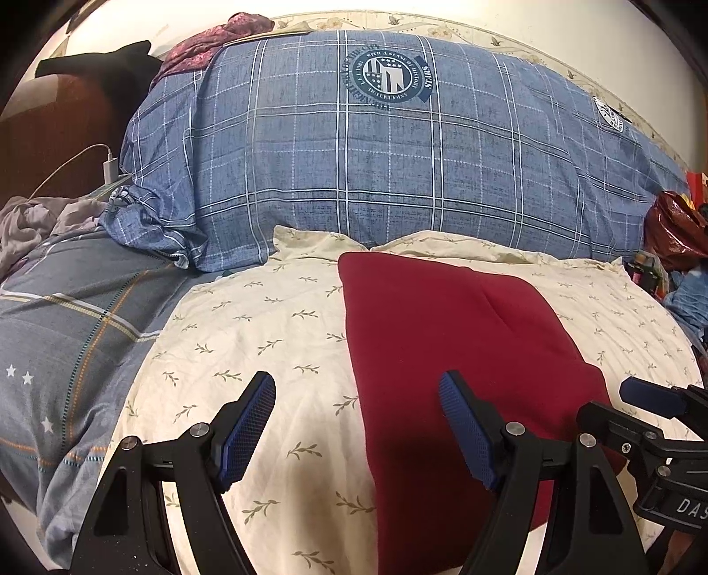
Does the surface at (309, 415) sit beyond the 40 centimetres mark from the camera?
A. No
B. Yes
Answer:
A.
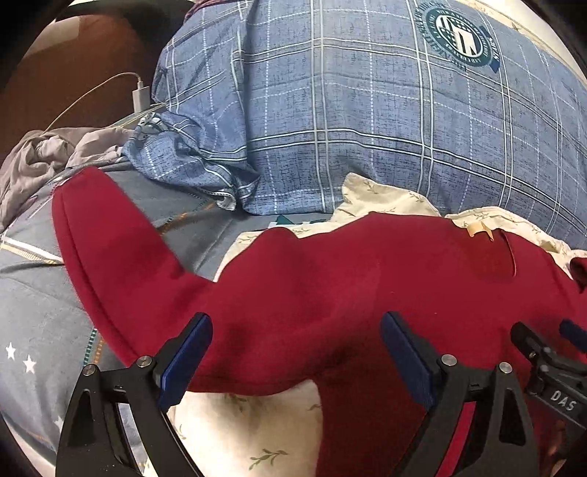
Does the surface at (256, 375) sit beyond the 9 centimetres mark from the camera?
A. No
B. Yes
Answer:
B.
